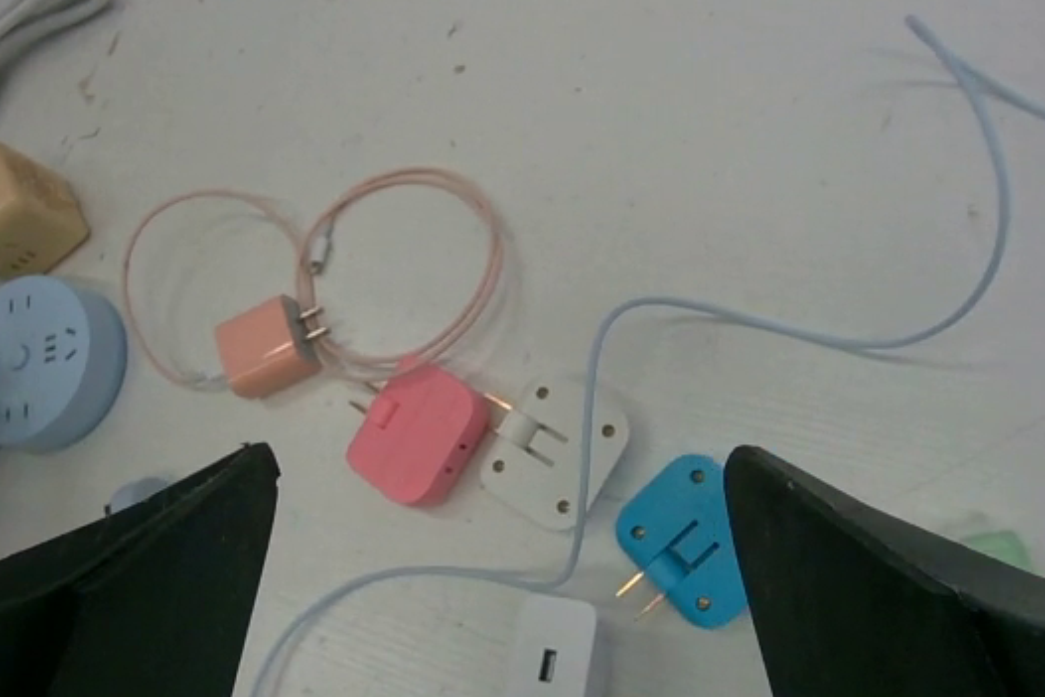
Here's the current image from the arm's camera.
Q: Using top-left origin pixel coordinates, which of the pink plug or the white adapter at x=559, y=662 has the maximum vertical coordinate?
A: the white adapter
Q: If your eyes travel up the frame, which of the pink plug or the white adapter is the final one they meet?
A: the pink plug
